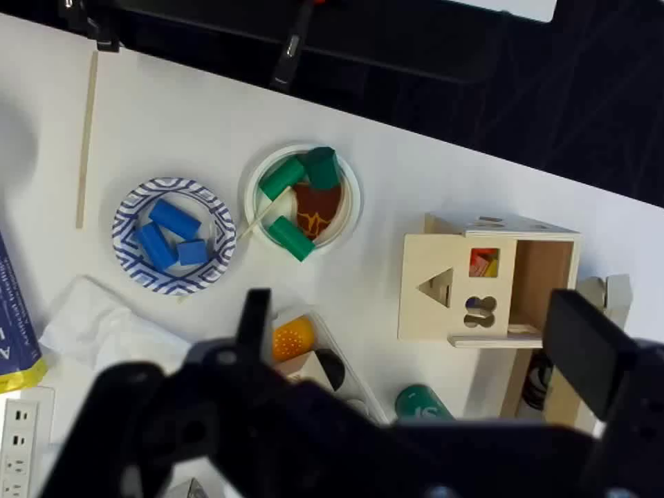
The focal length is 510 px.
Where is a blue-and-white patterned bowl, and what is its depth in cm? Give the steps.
Pixel: (180, 281)
Endpoints: (112, 236), (235, 236)
Size in pixels = 235 - 112 = 123 px
Physical size ≈ 15.0 cm
Depth = focal length * physical size / size in pixels = 510 * 15.0 / 123 = 62.2 cm
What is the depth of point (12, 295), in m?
0.638
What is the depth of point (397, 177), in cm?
69.9
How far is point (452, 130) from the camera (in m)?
1.583
